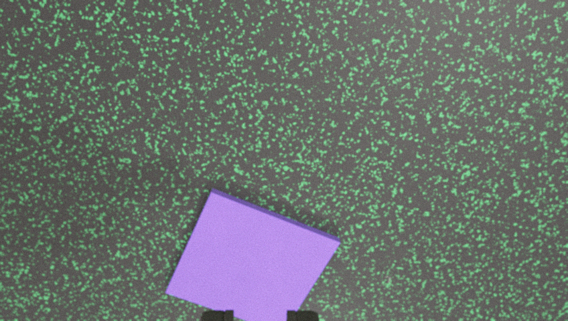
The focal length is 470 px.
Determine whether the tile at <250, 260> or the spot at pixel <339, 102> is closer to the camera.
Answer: It looks like the spot at pixel <339, 102> is nearer.
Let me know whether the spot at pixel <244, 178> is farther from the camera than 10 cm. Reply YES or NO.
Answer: YES.
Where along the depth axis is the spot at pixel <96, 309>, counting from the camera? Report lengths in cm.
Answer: It's about 28.8 cm away.
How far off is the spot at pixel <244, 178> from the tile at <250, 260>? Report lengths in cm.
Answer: approx 5.0 cm
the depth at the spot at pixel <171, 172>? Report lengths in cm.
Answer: Close to 24.4 cm.
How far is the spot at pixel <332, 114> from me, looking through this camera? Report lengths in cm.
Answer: I'd estimate 22.9 cm.
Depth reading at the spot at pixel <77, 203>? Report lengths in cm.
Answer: Approximately 25.4 cm.
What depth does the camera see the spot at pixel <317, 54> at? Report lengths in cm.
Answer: 21.6 cm or so.
